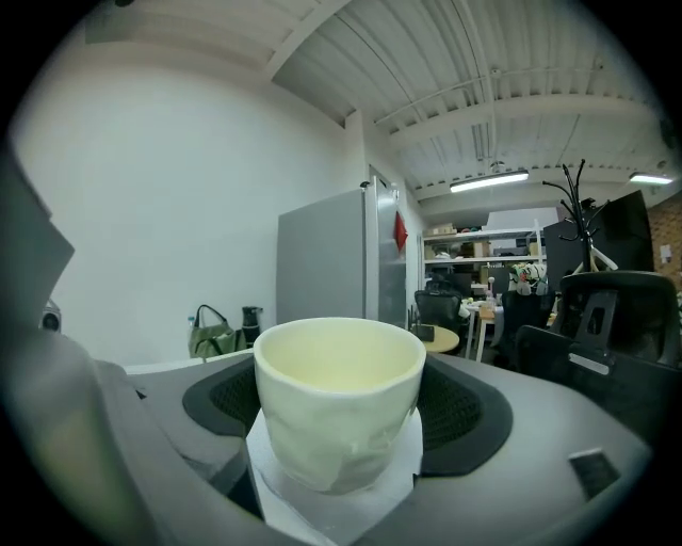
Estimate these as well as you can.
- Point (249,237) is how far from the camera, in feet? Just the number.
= 2.7
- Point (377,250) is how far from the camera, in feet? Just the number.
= 1.7
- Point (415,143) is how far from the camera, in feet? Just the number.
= 5.2
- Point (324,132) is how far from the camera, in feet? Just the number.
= 4.0
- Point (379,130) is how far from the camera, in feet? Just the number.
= 5.0
